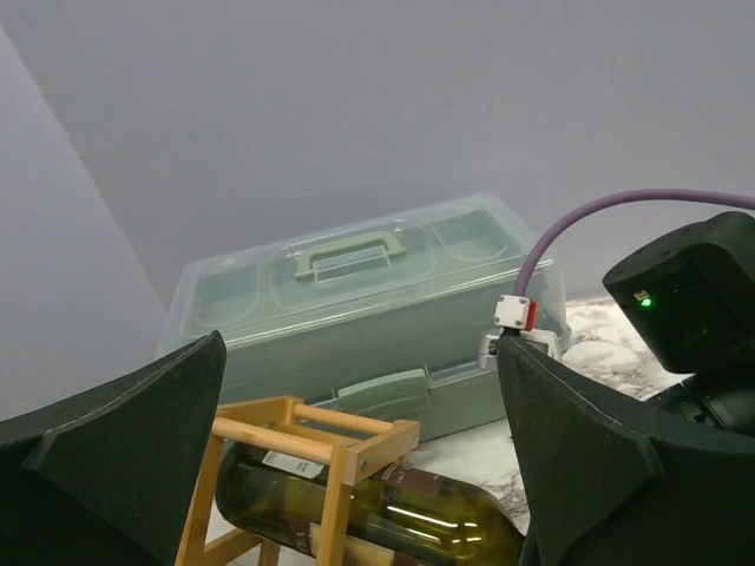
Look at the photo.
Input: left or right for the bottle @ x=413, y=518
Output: Right.
